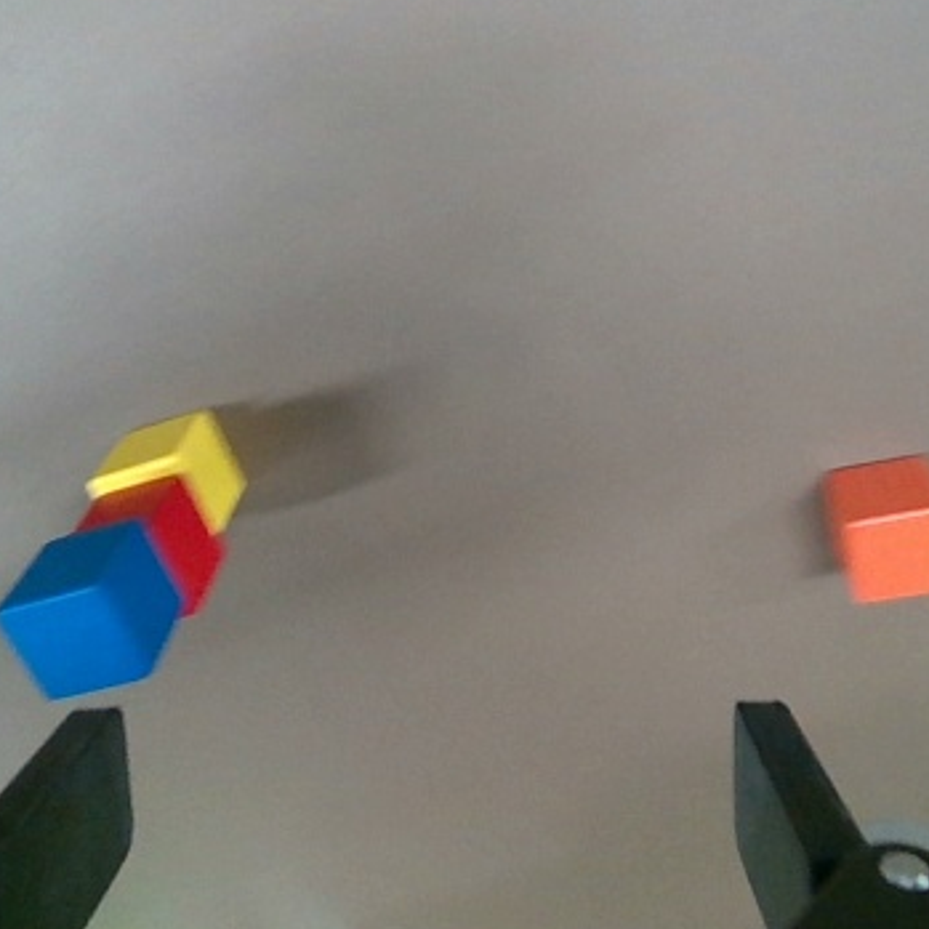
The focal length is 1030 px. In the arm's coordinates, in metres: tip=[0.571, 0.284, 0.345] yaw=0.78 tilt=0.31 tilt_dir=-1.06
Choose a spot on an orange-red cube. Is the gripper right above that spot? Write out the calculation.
Orange-red cube: pixel (895, 531)
Going straight down, the gripper lands at: (528, 175)
Error right in the picture ≈ 0.179 m
Error up in the picture ≈ -0.160 m
Picture right, in the arm's axes = (cos(yaw), sin(yaw)) = (cos(0.78), sin(0.78)) = (0.711, 0.703)
Picture up, in the arm's axes = (-sin(yaw), cos(yaw)) = (-0.703, 0.711)
Move = error right * picture right + error up * picture up = 0.179 * (0.711, 0.703) + (-0.160) * (-0.703, 0.711) = (0.240, 0.012) m
New position = tip + move = (0.571, 0.284) + (0.240, 0.012) = (0.811, 0.296) m
Length of the move = sqrt(0.240^2 + 0.012^2) = 0.240 m
Lined up (within 0.02 m)? 0.240 >= 0.02, so no
